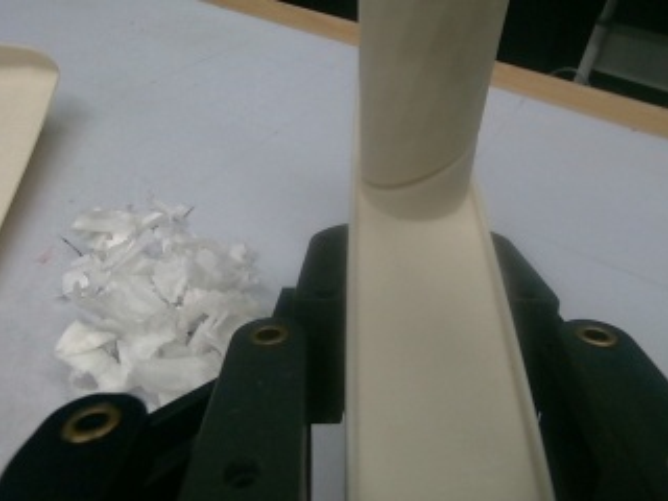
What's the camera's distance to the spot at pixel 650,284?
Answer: 20.5 centimeters
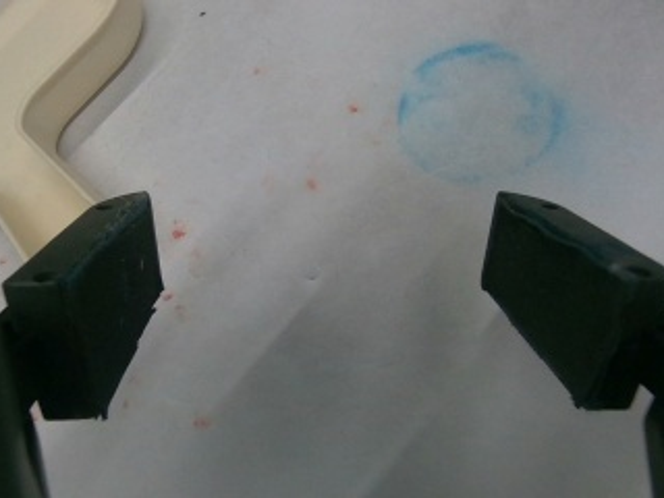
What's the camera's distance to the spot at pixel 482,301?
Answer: 11.6 centimeters
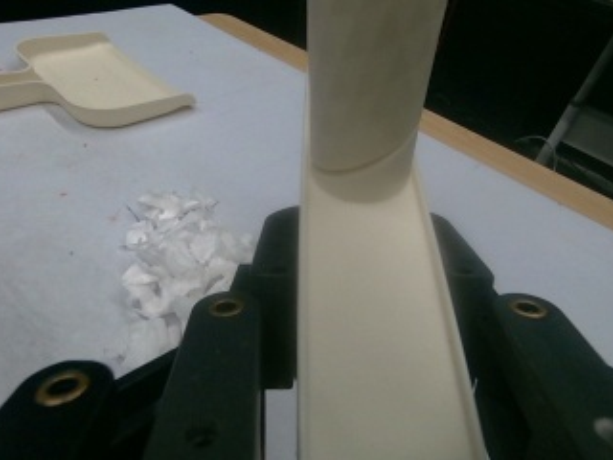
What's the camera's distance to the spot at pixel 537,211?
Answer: 35.4 centimeters
